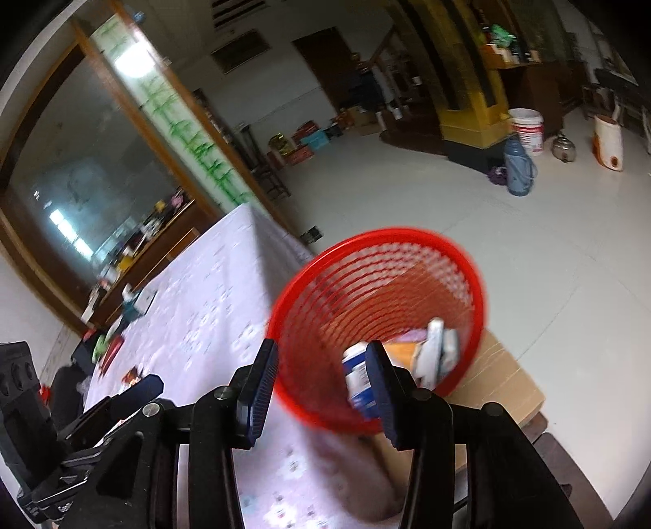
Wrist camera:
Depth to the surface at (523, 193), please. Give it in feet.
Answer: 3.6
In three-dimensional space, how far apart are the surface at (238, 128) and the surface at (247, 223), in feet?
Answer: 13.7
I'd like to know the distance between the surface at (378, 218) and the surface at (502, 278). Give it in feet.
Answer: 3.2
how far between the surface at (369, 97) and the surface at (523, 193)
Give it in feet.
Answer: 7.2
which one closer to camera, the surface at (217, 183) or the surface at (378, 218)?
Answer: surface at (217, 183)
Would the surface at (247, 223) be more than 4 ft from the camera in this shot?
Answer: Nope.
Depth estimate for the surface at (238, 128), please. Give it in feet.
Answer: 12.1
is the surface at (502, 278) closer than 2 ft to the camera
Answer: Nope.
